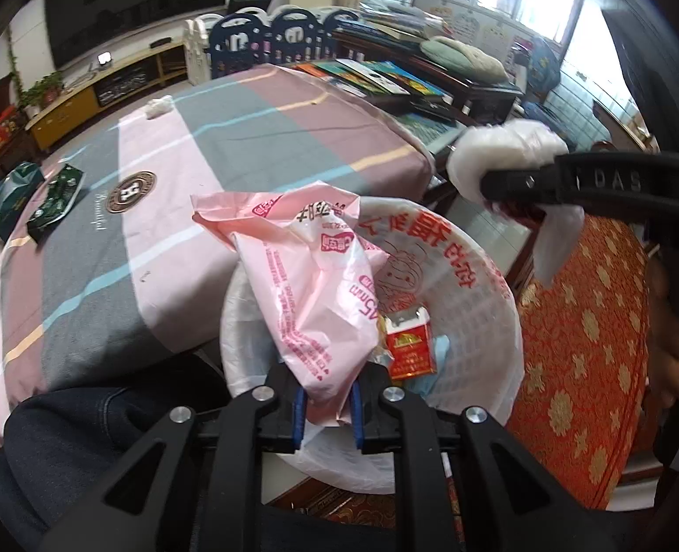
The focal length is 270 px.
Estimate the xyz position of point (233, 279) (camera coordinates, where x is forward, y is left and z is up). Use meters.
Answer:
(0.213, 0.088, -0.003)

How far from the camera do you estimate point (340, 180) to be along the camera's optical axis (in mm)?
306

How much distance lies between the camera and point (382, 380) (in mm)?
87

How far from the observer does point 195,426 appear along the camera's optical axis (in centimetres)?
6.0

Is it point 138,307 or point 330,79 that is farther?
point 330,79

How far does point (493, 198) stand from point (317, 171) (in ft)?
0.75

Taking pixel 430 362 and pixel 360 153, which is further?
pixel 360 153

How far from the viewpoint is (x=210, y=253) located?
233mm

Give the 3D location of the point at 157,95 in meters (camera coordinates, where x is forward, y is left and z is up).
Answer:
(1.396, 1.416, 1.432)

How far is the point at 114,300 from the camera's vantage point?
192mm

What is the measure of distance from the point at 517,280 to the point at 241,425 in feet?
2.53

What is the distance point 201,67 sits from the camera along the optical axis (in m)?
1.14

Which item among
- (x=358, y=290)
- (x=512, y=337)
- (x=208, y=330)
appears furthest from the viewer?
(x=208, y=330)

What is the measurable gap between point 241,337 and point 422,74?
0.74 metres

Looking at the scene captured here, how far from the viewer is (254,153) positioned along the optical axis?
31.9 centimetres

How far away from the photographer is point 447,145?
412 mm

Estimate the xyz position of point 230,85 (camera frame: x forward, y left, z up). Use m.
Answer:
(0.450, 0.236, 0.422)

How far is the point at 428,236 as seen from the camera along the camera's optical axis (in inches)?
11.53

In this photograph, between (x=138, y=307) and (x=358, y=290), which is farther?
(x=138, y=307)

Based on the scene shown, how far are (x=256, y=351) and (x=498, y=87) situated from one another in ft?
3.01

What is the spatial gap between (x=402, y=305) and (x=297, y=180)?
208mm

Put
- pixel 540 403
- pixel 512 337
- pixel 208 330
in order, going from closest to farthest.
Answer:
pixel 512 337
pixel 208 330
pixel 540 403

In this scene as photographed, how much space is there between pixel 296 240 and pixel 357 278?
31mm
